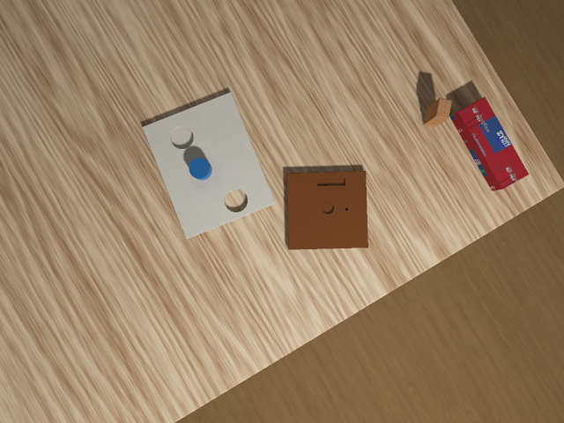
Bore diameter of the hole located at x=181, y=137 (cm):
3.5
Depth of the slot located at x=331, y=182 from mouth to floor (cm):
0.4
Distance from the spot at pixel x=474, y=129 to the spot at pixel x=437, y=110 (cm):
6.6
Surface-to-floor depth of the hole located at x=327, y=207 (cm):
0.3
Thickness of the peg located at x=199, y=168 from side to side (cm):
3.0
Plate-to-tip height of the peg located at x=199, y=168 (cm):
2.1
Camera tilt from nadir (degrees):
2
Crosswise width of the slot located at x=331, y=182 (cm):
1.0
